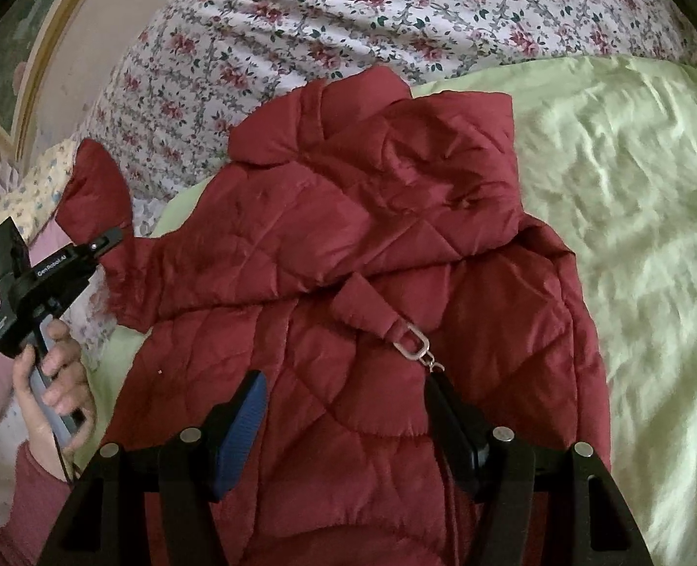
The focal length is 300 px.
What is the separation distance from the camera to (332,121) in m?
0.32

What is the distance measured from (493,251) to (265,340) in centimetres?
18.7

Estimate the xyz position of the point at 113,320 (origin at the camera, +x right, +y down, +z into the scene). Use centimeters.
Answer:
(-52.7, 7.8, 51.8)

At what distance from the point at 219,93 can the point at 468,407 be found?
0.53 m

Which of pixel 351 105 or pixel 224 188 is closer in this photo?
pixel 351 105

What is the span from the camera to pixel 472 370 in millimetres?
142

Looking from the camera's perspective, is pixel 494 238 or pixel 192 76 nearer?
pixel 494 238

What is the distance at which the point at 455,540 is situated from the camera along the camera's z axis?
0.09 meters

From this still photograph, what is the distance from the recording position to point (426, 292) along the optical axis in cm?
18.5

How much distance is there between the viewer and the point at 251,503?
6.36 inches

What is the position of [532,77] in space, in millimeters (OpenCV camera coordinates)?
(244, -275, 272)

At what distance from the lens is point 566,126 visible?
0.714 ft

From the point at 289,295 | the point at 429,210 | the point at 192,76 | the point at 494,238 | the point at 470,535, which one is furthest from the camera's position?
the point at 192,76

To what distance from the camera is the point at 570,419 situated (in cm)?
9.4

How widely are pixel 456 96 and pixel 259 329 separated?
26.9 centimetres

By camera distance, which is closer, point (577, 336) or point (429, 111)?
point (577, 336)

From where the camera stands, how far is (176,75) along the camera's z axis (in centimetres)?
35.1

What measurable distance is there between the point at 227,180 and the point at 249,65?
19.2cm

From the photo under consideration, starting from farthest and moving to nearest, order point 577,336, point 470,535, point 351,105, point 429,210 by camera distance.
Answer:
point 351,105
point 429,210
point 577,336
point 470,535

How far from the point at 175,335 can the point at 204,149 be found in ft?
1.23

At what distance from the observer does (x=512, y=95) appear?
0.28 m

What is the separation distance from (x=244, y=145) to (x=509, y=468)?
441 mm

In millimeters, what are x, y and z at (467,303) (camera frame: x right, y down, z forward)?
(70, 11, 168)
